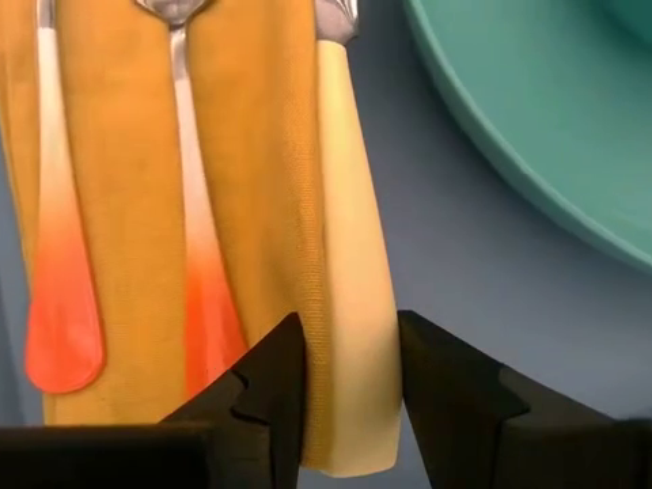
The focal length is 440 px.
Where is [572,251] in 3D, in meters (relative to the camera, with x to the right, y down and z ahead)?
(0.091, 0.003, 0.166)

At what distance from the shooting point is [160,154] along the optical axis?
0.425 ft

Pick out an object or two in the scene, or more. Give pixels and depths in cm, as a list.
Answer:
- cream handle [353, 338]: 9.4 cm

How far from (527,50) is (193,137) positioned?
130 mm

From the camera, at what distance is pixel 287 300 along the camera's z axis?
0.108 metres

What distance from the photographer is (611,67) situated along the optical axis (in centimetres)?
17.3

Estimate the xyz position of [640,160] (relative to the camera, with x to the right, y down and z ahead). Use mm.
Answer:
(117, -31, 168)

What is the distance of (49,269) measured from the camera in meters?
0.119

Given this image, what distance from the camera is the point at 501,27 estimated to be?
17.0 cm

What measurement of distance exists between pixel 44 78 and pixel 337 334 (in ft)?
0.376

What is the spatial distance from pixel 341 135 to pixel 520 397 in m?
0.065

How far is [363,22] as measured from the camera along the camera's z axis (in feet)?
0.560

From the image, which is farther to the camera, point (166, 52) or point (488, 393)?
point (166, 52)

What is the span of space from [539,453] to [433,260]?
108 mm

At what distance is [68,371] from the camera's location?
0.115m

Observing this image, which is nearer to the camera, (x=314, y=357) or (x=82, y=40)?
(x=314, y=357)

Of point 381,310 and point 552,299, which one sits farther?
point 552,299

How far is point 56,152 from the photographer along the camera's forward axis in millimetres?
124
